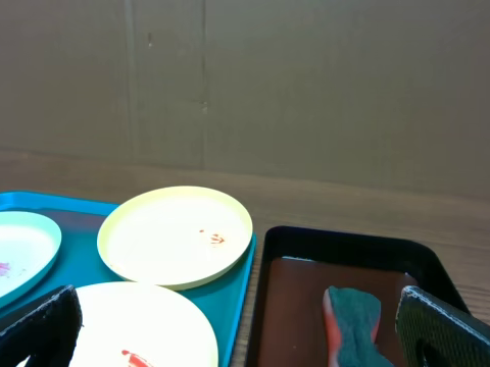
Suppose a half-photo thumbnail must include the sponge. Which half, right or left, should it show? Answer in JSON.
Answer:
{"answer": "right"}
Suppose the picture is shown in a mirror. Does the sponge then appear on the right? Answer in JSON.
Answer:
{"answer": "no"}
